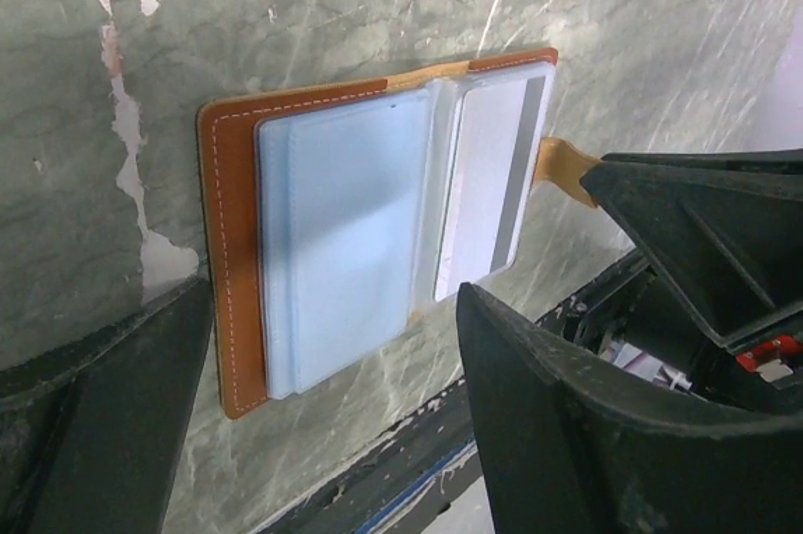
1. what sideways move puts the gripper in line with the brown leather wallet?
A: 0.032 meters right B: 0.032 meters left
B
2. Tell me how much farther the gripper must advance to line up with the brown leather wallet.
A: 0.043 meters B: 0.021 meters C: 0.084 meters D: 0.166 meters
B
